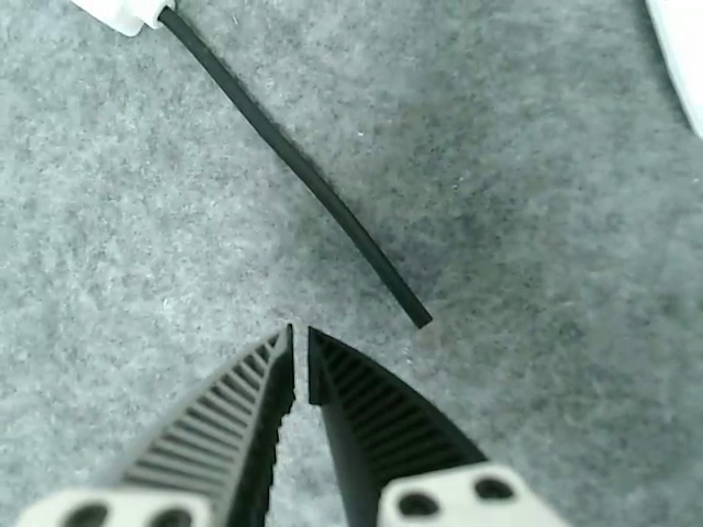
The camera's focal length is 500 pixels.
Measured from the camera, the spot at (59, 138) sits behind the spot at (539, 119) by 23 millimetres.
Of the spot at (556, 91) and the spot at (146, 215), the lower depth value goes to the spot at (556, 91).
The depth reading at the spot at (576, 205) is 125 millimetres.
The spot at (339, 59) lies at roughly 128 millimetres from the camera.
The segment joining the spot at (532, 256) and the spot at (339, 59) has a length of 70 millimetres.
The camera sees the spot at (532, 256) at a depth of 128 millimetres.
